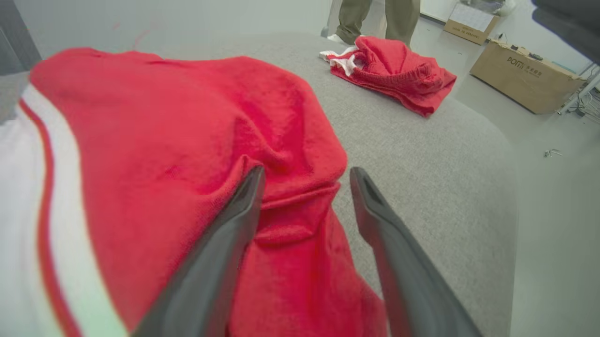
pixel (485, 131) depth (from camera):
33.8 cm
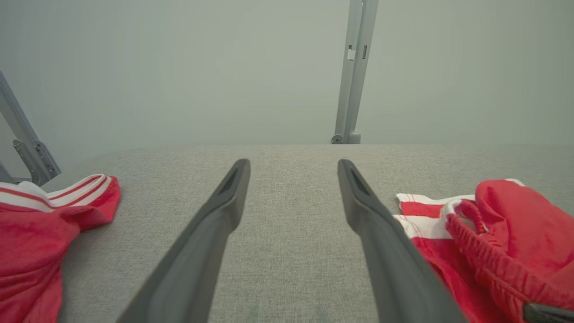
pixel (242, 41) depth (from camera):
55.8 cm
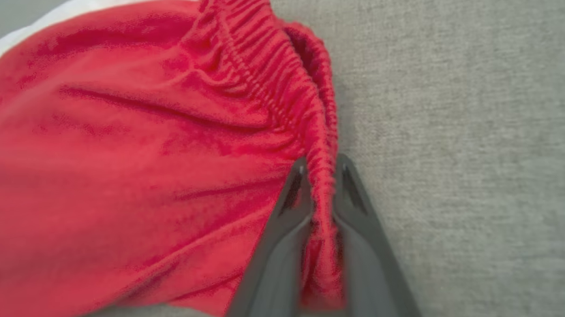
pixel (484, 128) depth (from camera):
9.1 cm
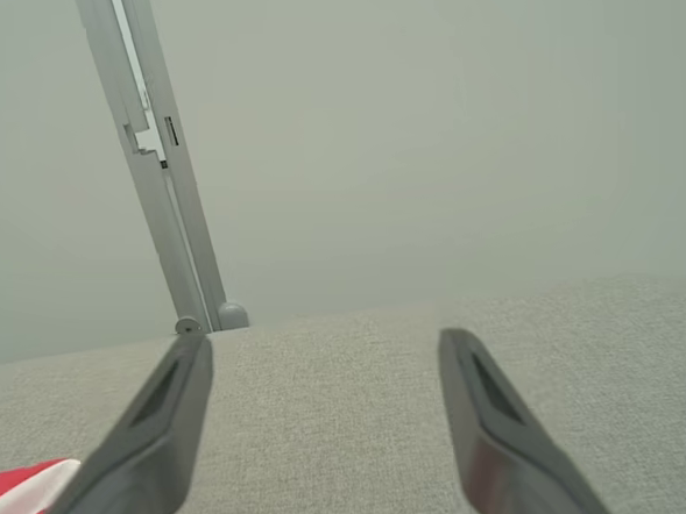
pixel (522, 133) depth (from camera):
73.2 cm
